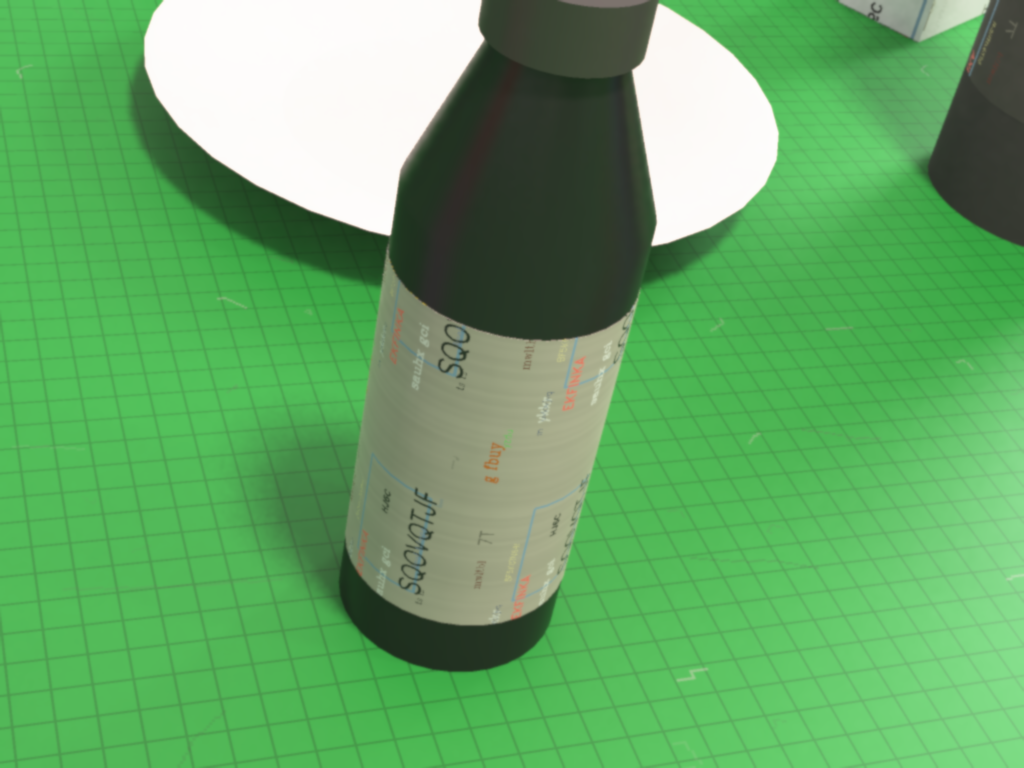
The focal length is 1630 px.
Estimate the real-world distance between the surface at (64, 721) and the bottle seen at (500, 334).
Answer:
0.119 m
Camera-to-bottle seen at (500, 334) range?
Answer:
0.294 m
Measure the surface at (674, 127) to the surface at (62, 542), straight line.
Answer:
0.264 m
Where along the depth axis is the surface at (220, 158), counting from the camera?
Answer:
0.453 m
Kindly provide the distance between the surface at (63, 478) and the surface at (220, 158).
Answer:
0.117 m
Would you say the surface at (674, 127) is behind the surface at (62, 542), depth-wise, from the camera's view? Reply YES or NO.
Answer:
YES
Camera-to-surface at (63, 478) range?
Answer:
0.376 m
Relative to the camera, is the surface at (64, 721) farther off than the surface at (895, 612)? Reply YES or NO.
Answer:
NO
